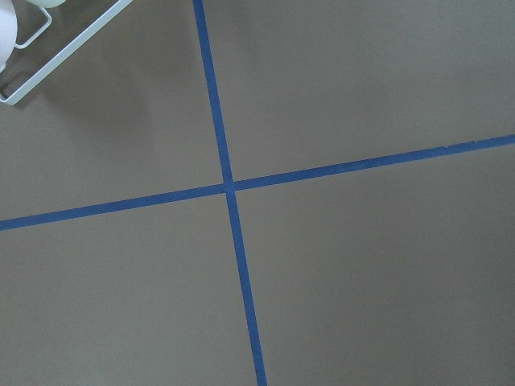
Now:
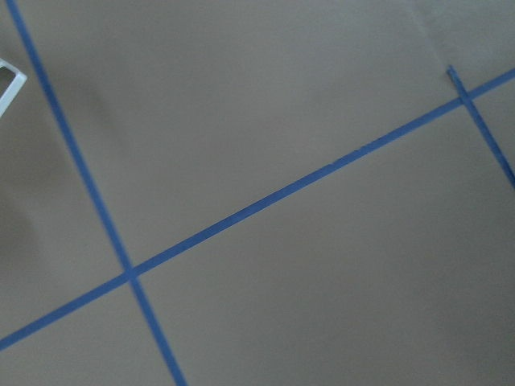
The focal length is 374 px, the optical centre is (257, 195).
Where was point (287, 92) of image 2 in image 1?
[430, 62]
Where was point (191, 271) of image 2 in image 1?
[284, 202]
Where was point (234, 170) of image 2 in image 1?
[354, 123]
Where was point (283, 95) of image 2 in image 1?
[425, 64]
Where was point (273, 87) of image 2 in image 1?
[418, 53]
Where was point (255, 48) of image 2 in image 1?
[415, 7]
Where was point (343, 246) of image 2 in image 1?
[427, 226]
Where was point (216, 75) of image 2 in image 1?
[369, 22]
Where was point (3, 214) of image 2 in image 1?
[126, 91]
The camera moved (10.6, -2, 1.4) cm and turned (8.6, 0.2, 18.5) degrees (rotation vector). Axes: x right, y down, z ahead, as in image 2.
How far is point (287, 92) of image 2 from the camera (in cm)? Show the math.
Same point in image 1: (430, 62)
Lens distortion: small
With the camera's turn undone = (430, 62) rotated by (-8.6, -0.2, -18.5) degrees = (380, 77)
Parallax in x = 380 - 287 = 93 px
Pixels from centre = 380 - 257 = 123 px
Depth = (focal length × move right - pixels from centre × move ahead) / parallax = (374 × 10.6 - 123 × 1.4) / 93 = (3964.4 - 172.2) / 93 = 3792.2 / 93 = 40.8 cm
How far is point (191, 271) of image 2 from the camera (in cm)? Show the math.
Same point in image 1: (284, 202)
Lens distortion: small
With the camera's turn undone = (284, 202) rotated by (-8.6, -0.2, -18.5) degrees = (293, 249)
Parallax in x = 293 - 191 = 102 px
Pixels from centre = 293 - 257 = 36 px
Depth = (focal length × move right - pixels from centre × move ahead) / parallax = (374 × 10.6 - 36 × 1.4) / 102 = (3964.4 - 50.4) / 102 = 3914 / 102 = 38.4 cm
